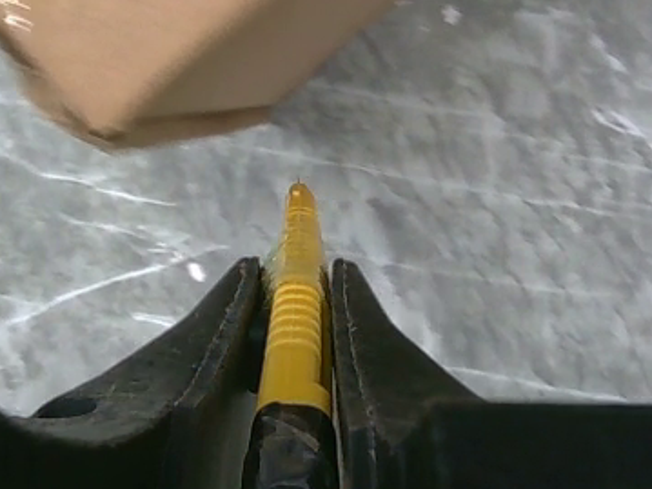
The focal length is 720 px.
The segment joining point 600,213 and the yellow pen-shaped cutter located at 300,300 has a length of eight inches.
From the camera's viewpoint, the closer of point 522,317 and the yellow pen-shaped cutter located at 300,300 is the yellow pen-shaped cutter located at 300,300.
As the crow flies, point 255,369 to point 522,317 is eight inches.
